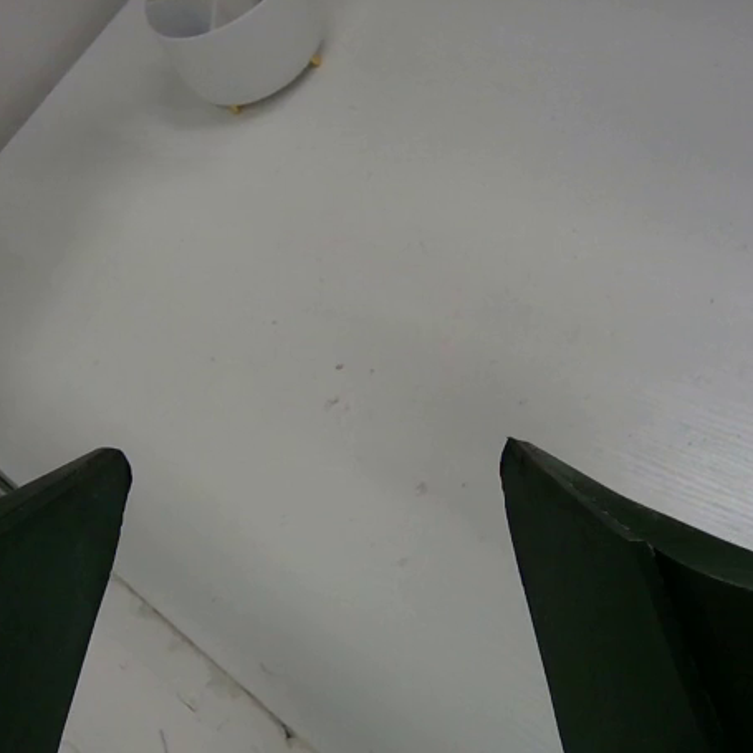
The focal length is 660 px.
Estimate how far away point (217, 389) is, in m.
0.493
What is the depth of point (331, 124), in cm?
57.2
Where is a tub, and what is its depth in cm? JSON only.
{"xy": [237, 40], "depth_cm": 53.6}
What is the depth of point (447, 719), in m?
0.350
